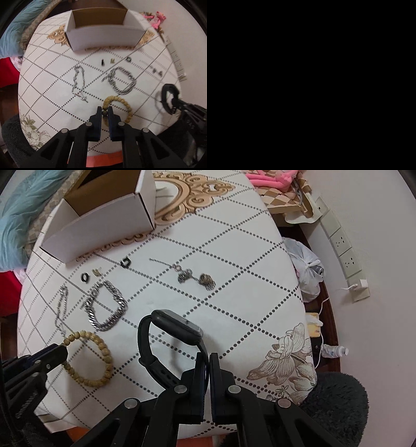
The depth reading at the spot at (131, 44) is 17.5 cm.
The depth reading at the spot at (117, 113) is 14.2 cm.
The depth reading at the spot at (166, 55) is 19.2 cm.
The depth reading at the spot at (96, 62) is 15.7 cm.
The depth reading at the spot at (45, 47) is 15.4 cm.
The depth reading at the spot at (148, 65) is 17.1 cm.
